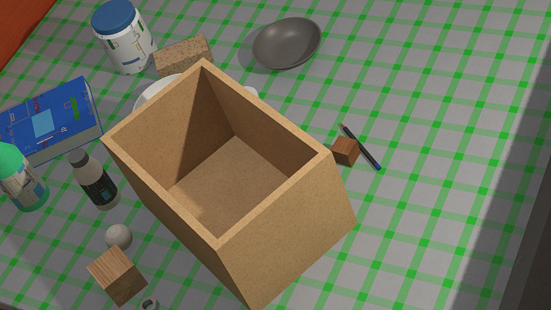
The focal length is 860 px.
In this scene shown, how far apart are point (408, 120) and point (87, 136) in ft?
1.839

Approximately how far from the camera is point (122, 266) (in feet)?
4.117

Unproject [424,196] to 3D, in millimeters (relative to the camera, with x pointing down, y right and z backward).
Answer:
(60, 215, -1253)

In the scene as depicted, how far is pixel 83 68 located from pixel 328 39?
0.483 m

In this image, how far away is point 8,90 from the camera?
1.678 m

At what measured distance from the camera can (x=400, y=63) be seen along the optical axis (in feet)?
4.698

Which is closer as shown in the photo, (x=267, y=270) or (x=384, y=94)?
(x=267, y=270)

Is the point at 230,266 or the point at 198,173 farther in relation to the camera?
the point at 198,173

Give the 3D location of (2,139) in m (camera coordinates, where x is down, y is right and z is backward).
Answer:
(-0.027, -0.488, -1.541)

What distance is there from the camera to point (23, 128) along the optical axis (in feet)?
5.066

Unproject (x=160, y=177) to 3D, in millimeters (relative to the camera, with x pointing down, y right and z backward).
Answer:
(36, -182, -1370)

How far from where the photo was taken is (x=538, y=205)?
1057 millimetres

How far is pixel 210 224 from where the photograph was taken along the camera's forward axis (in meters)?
1.327

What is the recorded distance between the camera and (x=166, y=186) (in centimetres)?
138.7

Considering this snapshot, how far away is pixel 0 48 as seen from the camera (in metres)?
1.724

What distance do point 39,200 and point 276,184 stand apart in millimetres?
412

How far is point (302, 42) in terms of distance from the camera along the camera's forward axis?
1524 millimetres

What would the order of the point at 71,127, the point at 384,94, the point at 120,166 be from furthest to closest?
the point at 71,127 → the point at 384,94 → the point at 120,166

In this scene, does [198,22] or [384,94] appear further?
[198,22]

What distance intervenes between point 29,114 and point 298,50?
1.644 ft

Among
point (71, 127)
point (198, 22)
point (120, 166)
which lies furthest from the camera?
point (198, 22)

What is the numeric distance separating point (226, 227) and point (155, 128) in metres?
0.185

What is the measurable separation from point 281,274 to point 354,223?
0.442 ft
